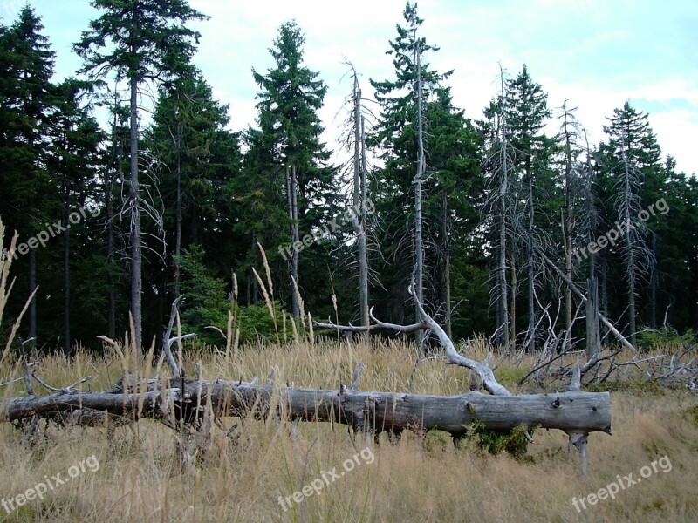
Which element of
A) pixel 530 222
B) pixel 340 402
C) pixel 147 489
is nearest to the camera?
pixel 147 489

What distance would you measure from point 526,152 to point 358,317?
433 inches

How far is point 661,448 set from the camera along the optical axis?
4.80 metres

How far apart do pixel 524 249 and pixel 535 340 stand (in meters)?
4.39

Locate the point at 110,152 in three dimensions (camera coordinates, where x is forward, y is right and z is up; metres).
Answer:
(22.22, -11.12, 5.06)

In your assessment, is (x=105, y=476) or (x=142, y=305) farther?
(x=142, y=305)

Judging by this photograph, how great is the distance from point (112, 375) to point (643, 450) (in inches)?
327

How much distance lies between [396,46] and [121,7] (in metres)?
11.1

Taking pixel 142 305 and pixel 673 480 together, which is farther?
pixel 142 305

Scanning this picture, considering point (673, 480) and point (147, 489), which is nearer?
point (147, 489)

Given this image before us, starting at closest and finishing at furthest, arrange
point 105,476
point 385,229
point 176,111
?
1. point 105,476
2. point 176,111
3. point 385,229

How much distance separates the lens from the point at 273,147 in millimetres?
22797

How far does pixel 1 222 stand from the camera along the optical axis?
2377mm

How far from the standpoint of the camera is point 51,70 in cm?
2088

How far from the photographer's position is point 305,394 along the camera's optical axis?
14.4 ft

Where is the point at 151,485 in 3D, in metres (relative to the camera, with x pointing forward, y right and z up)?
(2.70, -1.12, -1.27)

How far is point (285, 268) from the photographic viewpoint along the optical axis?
23516mm

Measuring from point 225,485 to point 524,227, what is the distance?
21.4 m

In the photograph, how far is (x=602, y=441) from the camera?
5.02 metres

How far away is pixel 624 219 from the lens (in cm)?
2336

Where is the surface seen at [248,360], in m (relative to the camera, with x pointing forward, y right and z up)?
(8.64, -1.83, -1.79)

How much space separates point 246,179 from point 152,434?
1972 cm

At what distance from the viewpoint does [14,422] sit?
5309 mm
